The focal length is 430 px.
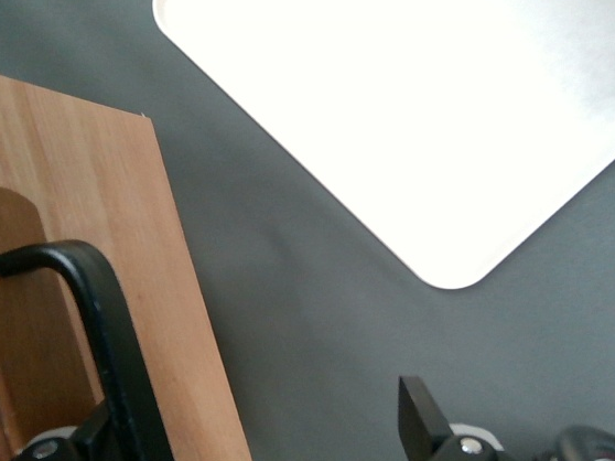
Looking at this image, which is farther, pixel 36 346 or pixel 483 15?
pixel 483 15

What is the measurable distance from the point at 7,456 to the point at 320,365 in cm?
30.2

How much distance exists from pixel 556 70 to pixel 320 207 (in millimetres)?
208

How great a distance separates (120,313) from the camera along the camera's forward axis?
11.4 centimetres

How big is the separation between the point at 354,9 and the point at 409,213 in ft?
0.569

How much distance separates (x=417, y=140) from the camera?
1.144 feet

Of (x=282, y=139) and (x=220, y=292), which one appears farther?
(x=220, y=292)

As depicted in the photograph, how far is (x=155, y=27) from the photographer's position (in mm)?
398

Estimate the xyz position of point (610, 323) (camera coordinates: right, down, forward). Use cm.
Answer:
(23.1, 7.1, 32.7)

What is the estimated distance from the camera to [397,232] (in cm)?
36.1

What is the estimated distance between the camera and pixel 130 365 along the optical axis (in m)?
0.111

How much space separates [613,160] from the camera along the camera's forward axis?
1.034 ft

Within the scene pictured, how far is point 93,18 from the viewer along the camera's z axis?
41.4 cm

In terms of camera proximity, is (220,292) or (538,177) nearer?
(538,177)

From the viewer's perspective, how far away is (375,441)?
1.279 feet

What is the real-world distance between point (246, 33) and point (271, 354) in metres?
0.297

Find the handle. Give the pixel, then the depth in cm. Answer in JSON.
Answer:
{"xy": [115, 336], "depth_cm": 10.9}

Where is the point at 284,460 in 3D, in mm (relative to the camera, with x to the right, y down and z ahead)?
(-23, 230, 418)
